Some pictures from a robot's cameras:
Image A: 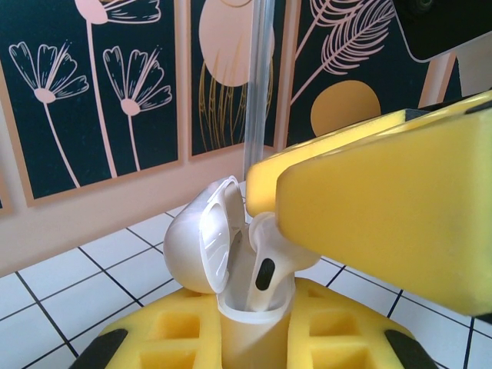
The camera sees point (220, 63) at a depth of seventy-four centimetres.
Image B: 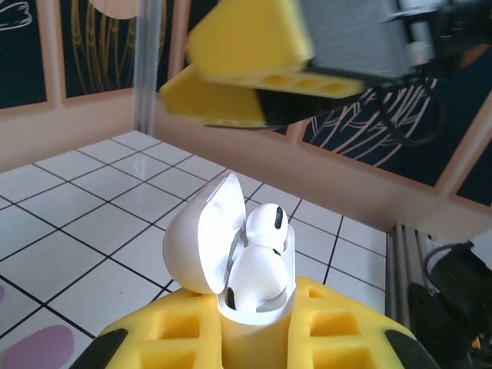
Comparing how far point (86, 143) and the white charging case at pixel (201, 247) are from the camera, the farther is point (86, 143).
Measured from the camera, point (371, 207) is seventy-three centimetres away.
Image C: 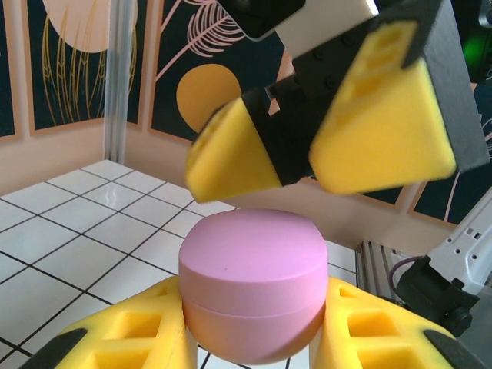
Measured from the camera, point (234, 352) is seven centimetres away.
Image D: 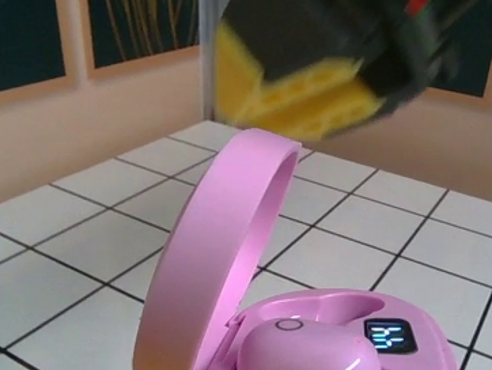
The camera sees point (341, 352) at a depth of seven centimetres.
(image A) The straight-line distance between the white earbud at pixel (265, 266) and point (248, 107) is eighty-four centimetres.
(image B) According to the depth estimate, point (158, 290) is forty-one centimetres from the camera.
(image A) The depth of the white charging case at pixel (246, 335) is seven centimetres.
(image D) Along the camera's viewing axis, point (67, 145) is sixty-nine centimetres out.
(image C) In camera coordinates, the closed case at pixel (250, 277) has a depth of six centimetres.
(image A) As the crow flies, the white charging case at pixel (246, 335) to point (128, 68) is sixty centimetres.
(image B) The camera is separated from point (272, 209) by ten centimetres.
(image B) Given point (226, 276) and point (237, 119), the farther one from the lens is point (237, 119).
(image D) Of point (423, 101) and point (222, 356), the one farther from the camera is point (423, 101).
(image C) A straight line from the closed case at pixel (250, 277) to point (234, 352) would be two centimetres long.
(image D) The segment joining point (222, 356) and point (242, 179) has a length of three centimetres.
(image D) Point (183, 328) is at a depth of seven centimetres.
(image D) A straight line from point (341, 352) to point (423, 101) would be seventy-one centimetres long.
